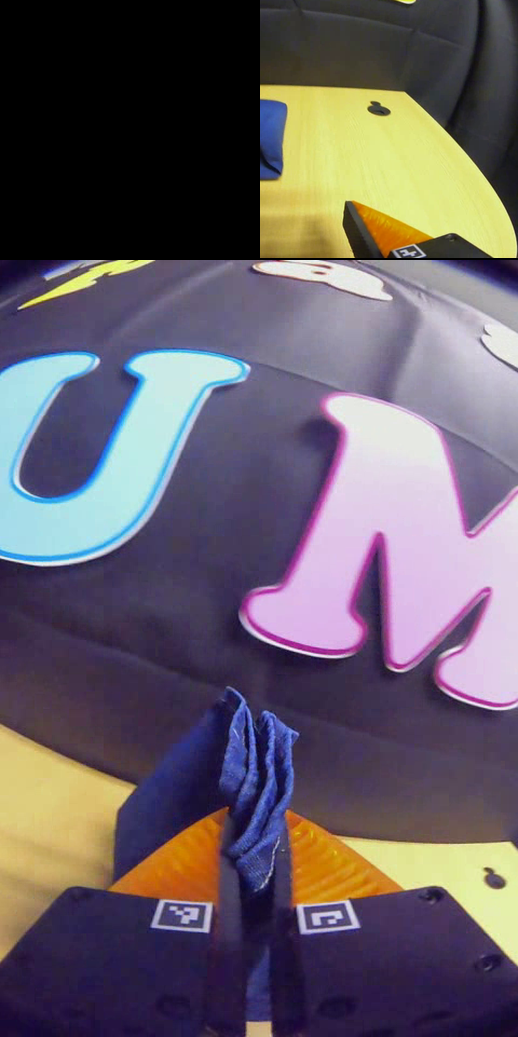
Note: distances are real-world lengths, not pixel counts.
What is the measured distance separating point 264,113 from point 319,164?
126mm

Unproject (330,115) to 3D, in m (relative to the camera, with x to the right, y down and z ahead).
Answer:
(-0.116, -0.030, 0.380)

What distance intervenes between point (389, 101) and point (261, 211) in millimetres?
409

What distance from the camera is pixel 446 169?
322 mm

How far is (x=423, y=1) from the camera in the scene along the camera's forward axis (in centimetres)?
43.2

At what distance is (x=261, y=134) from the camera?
8.01 inches

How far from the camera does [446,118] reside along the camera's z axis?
69.5cm

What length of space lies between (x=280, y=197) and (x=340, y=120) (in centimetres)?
21.6

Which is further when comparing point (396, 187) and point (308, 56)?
point (308, 56)

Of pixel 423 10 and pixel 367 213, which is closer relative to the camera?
pixel 367 213

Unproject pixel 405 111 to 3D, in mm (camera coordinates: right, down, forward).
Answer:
(43, -46, 480)

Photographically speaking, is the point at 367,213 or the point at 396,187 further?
the point at 396,187

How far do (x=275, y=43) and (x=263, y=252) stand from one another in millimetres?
457

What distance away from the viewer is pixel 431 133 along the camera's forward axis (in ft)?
1.364

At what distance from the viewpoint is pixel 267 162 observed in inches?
8.21

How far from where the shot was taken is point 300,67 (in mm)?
434

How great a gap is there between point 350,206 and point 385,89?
18.66 inches

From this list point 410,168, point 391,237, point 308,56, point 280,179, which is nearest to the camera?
point 391,237

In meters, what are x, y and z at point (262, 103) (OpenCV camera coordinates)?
(-0.209, -0.049, 0.280)

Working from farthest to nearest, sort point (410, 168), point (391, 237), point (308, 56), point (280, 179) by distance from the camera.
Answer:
point (308, 56)
point (410, 168)
point (280, 179)
point (391, 237)

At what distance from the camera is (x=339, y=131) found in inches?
13.38

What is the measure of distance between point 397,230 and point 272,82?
1.603 ft

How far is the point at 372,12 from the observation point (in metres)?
0.403
